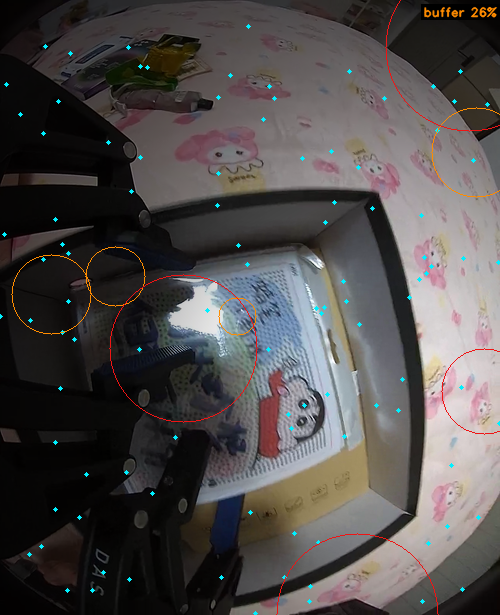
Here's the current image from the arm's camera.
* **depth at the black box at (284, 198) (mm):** 113
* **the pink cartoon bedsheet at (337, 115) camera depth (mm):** 242
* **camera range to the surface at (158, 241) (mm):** 86
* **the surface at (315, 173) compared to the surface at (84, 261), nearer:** surface at (84, 261)
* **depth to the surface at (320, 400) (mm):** 158
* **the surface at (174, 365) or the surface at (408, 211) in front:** surface at (174, 365)
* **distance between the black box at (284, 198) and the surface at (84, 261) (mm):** 115
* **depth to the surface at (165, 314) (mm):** 147
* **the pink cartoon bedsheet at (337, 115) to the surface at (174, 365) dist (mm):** 372
